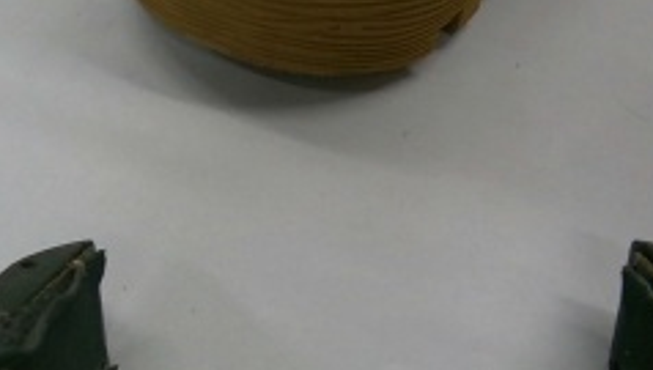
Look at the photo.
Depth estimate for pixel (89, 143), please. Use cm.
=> 12.2 centimeters
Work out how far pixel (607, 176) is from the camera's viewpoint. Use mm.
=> 121 millimeters
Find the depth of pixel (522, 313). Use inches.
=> 4.1 inches
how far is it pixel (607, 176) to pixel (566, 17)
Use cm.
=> 4.5 centimeters
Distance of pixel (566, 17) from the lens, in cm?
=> 14.6 centimeters
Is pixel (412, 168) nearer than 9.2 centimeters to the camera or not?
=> No
